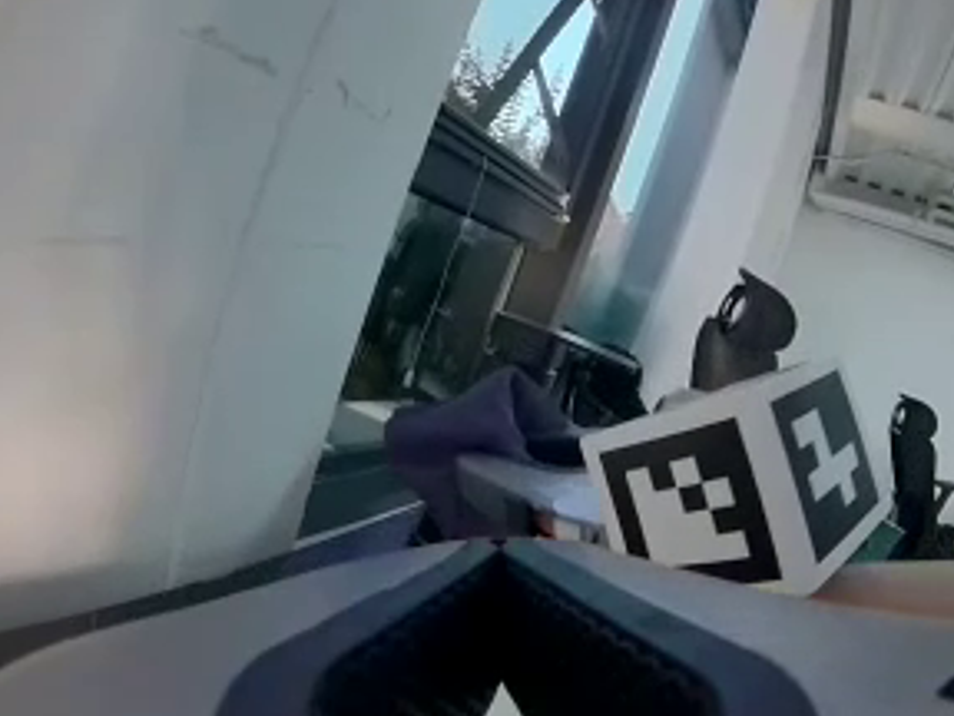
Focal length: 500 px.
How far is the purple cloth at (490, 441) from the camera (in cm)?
30.9
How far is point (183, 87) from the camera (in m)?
0.18
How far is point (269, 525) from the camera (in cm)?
30.5
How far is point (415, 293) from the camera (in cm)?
104.7
